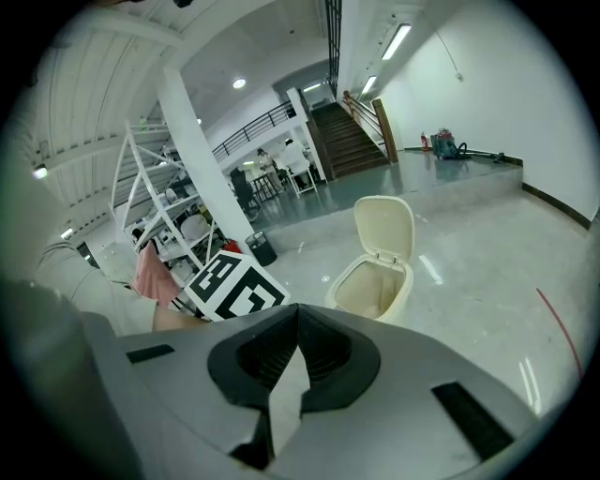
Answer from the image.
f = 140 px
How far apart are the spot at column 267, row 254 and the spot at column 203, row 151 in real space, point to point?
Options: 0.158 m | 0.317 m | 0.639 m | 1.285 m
1.285 m
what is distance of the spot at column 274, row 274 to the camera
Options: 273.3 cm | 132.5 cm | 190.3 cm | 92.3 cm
132.5 cm
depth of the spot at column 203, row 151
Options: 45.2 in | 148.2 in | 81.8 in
45.2 in
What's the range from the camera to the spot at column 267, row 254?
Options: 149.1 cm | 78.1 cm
149.1 cm
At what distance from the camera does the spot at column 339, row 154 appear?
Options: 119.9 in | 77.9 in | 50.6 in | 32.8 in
119.9 in
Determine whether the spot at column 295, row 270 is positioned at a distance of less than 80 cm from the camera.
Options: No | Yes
No
